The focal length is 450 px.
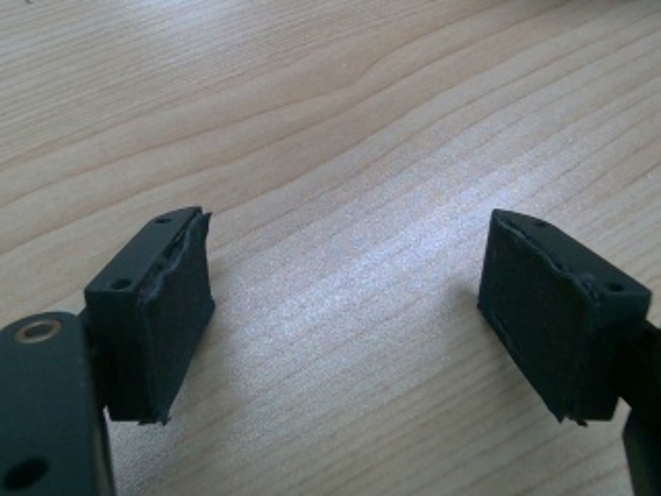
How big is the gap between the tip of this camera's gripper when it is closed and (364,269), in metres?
0.013

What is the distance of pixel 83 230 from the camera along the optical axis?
0.370 ft

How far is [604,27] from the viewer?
155 mm

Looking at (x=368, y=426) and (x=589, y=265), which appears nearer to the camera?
(x=589, y=265)

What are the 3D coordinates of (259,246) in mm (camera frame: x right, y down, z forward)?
(-18, 0, 113)

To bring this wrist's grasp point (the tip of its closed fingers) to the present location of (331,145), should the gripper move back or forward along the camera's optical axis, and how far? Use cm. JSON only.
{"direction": "forward", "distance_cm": 2.0}

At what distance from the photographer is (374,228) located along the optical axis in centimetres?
11.7

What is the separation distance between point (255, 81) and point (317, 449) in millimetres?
105

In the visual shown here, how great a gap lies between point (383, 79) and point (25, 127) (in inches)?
4.20

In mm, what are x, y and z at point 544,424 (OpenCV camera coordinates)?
(46, 38, 98)

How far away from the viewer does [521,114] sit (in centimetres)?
13.6

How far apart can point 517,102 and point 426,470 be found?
108 mm

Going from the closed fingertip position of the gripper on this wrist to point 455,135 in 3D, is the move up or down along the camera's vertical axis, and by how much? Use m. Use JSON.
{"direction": "up", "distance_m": 0.028}

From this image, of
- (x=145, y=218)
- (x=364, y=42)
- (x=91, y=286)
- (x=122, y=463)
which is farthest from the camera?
(x=364, y=42)

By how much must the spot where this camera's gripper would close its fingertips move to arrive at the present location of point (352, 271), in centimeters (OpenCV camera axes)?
(0.4, 1.0, 0.4)

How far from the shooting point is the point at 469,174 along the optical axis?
0.413 ft

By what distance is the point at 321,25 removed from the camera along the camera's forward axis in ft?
0.491

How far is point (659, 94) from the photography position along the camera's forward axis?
0.467 ft

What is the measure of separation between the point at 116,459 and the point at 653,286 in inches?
5.15

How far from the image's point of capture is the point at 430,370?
0.101m

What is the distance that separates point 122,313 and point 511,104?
0.411 feet

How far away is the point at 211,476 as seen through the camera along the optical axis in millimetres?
90

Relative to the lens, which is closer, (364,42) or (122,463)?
(122,463)

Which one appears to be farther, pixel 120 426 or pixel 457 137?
pixel 457 137

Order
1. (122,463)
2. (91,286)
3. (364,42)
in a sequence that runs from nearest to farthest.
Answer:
(91,286) < (122,463) < (364,42)

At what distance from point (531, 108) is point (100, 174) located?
0.417 feet

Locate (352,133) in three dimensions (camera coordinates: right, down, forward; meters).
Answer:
(0.006, -0.033, 0.130)
